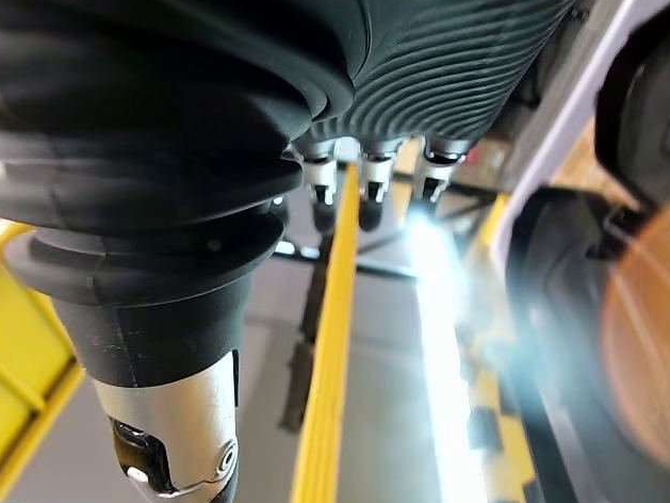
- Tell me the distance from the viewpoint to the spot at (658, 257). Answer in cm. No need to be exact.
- It's about 22 cm away.
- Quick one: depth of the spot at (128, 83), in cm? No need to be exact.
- About 4 cm from the camera.
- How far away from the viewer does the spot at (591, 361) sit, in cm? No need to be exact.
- 26 cm.
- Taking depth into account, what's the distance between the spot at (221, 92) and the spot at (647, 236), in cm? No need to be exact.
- The distance is about 29 cm.
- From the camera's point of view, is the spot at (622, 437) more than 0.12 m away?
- Yes.
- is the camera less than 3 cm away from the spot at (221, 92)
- No.
